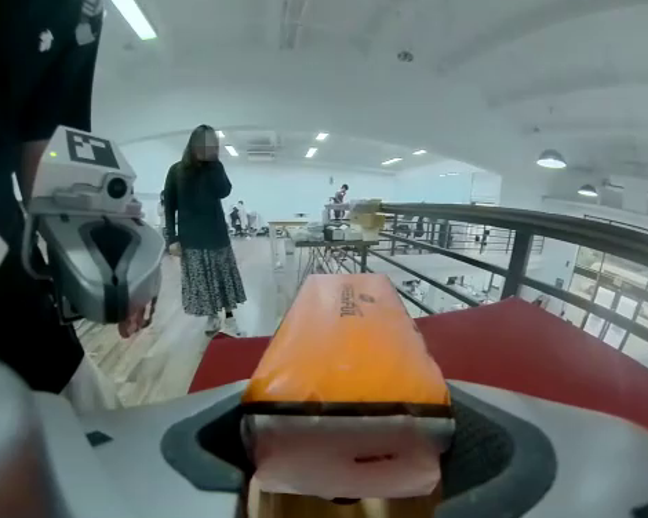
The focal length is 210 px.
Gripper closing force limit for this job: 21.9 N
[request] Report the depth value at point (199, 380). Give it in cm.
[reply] Somewhere near 25.7 centimeters.
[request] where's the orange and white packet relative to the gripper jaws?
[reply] The orange and white packet is between the gripper jaws.
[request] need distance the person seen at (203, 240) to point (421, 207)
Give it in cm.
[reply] Roughly 152.4 centimeters in a straight line.
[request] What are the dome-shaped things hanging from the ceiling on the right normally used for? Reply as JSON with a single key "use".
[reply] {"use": "lighting the room"}
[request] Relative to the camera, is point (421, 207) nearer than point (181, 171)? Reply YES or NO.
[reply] YES.
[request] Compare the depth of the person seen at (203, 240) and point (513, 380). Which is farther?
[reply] the person seen at (203, 240)
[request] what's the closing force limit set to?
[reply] 21.9 N
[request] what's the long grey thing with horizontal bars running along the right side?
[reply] a metal railing
